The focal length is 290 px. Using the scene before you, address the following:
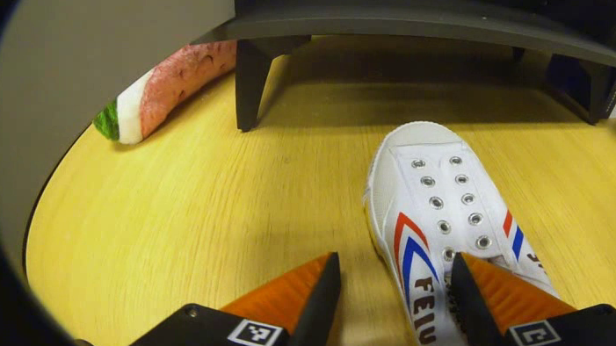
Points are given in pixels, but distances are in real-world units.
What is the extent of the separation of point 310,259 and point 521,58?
53.2cm

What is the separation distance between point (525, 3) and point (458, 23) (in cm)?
36.8

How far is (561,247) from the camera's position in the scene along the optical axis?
0.143 meters

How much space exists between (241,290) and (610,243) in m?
0.297

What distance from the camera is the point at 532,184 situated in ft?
0.624

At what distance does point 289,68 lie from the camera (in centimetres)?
38.7

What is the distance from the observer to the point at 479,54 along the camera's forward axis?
15.36 inches

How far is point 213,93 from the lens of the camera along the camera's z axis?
36.3 cm

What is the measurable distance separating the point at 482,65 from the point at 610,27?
23.1cm

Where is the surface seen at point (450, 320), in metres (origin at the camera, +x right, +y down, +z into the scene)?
(0.062, 0.087, 0.108)

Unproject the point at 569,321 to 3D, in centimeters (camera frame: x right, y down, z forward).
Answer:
(7.6, 6.2, 4.8)

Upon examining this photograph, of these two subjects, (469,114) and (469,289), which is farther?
(469,114)

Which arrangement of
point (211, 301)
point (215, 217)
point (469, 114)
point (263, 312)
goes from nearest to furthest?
point (263, 312) → point (211, 301) → point (215, 217) → point (469, 114)

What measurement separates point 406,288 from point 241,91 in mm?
228

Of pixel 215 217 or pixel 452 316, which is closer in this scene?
pixel 452 316

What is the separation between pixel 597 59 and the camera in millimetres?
142

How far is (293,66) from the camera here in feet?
1.282

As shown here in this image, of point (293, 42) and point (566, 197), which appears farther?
point (293, 42)

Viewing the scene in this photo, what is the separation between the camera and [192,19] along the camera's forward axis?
0.464ft

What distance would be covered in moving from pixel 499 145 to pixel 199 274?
29.9cm

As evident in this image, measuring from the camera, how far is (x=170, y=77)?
293mm

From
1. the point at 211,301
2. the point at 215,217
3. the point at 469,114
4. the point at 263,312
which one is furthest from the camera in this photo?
the point at 469,114

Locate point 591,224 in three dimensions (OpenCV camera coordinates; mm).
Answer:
(233, 64, 145)
